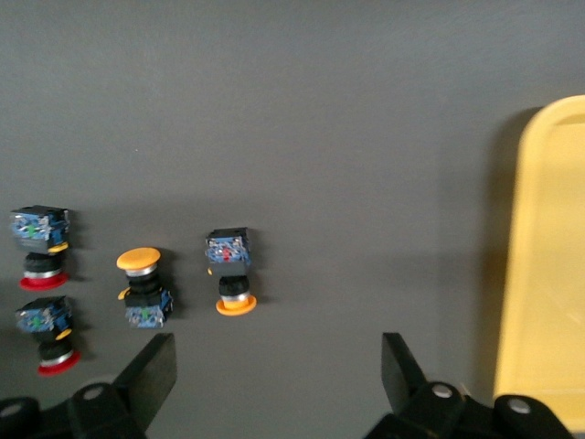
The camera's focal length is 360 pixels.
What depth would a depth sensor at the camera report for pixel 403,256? 13.6 inches
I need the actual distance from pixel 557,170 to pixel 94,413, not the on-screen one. 14.6 inches
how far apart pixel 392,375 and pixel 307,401 12.3 inches
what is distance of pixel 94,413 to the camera 3.9 inches
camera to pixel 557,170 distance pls 12.2 inches
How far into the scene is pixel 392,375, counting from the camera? 5.1 inches
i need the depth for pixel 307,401 15.9 inches
